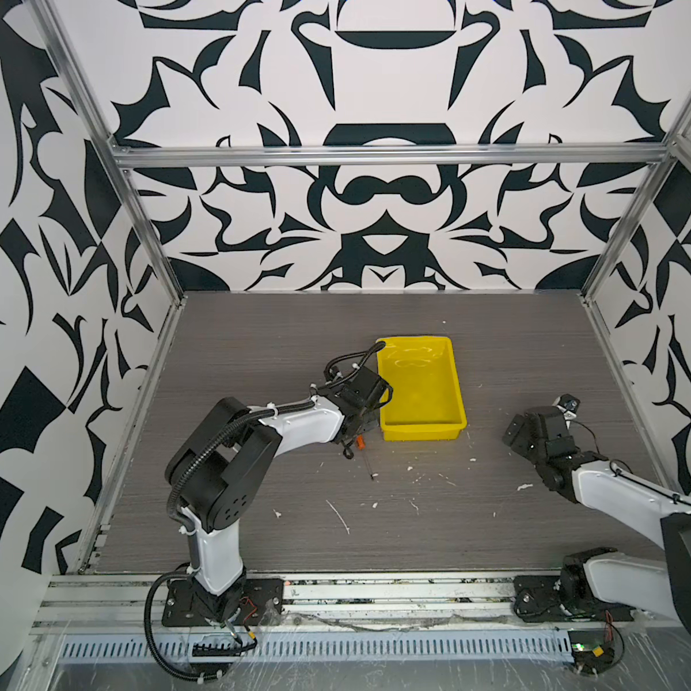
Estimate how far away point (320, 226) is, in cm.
111.9
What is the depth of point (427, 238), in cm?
115.3
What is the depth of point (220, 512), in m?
0.493
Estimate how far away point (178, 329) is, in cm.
120.1
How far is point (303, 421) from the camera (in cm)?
60.6
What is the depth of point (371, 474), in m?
0.897
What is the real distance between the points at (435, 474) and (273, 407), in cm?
48.0
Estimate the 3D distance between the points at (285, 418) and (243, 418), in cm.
5.4
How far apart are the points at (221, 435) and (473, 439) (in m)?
0.639
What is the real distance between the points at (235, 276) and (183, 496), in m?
0.831
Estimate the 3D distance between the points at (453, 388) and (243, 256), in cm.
66.3
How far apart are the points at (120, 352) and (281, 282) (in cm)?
45.1
